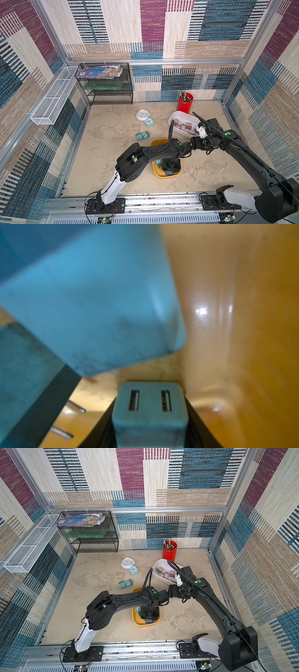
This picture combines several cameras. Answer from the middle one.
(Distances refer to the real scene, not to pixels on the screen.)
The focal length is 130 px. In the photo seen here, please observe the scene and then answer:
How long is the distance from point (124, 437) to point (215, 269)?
9.4 cm

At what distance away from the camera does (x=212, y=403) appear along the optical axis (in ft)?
0.334

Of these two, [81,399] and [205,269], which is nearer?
[205,269]

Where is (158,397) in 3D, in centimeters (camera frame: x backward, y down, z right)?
(-8.1, 3.7, 0.6)

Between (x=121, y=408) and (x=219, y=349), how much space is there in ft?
0.222

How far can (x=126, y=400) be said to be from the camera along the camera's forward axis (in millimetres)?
81

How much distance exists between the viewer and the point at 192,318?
0.064 m

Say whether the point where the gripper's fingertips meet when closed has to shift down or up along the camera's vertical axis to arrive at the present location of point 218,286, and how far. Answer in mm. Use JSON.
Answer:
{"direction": "up", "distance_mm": 69}

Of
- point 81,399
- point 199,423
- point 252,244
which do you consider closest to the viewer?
point 252,244

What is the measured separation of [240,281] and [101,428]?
3.61 inches

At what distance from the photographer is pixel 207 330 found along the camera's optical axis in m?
0.067

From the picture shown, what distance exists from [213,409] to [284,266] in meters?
0.101

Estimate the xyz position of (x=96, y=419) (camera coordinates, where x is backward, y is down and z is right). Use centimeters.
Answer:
(-12.7, 7.7, -5.2)

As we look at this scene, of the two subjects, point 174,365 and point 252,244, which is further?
point 174,365

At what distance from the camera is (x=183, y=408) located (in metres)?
0.075

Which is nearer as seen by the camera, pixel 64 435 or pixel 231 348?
pixel 231 348

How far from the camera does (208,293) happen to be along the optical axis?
0.055 meters

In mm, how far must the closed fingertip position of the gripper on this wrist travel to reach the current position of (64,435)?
93

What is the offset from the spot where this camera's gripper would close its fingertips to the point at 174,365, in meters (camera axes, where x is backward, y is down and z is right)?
(0.014, -0.031, 0.013)

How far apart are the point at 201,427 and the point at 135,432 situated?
3.7 centimetres

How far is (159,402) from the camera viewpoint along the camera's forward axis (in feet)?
0.258

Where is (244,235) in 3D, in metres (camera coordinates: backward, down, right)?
(-0.043, -0.033, 0.034)

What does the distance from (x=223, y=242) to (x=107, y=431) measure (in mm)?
94

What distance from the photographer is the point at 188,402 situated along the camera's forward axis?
0.279ft

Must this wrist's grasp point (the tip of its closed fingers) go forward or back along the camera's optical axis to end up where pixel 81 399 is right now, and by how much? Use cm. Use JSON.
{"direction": "forward", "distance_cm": 1.9}

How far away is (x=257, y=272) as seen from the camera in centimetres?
4.8

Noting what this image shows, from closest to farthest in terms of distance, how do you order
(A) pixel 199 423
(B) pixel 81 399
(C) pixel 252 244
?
(C) pixel 252 244 < (A) pixel 199 423 < (B) pixel 81 399
